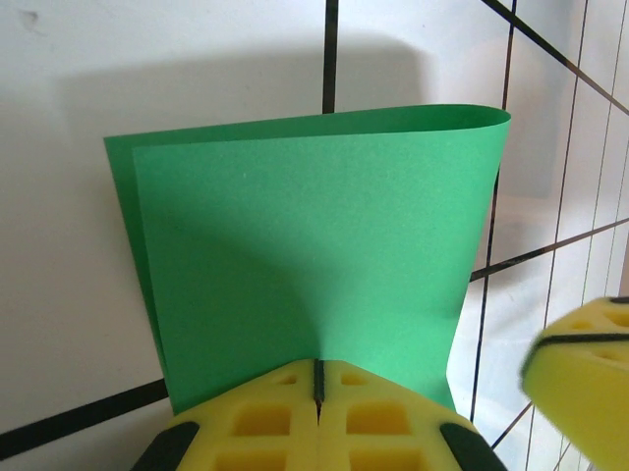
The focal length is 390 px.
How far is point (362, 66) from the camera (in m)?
0.083
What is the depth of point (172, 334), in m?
0.063
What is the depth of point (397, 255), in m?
0.092
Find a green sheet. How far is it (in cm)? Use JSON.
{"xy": [291, 239], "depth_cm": 7.1}
